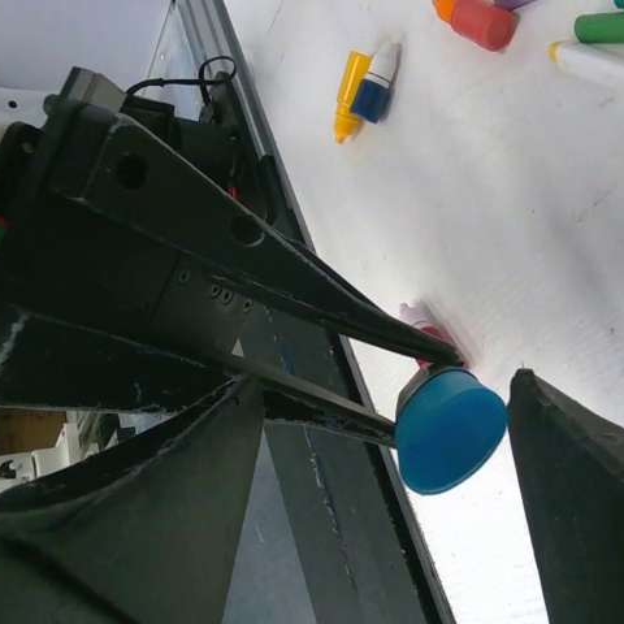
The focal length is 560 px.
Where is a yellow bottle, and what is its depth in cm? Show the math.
Position in the image: (349, 120)
Edge pixels: (343, 141), (358, 53)
Span in pixels = sqrt((358 - 343)^2 + (141 - 53)^2) = 89 px
Real span: about 5.8 cm
Distance = focal length * real span / span in pixels = 560 * 5.8 / 89 = 36.5 cm
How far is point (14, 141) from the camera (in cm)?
12.1
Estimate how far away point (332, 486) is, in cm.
42.0
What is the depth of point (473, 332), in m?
0.313
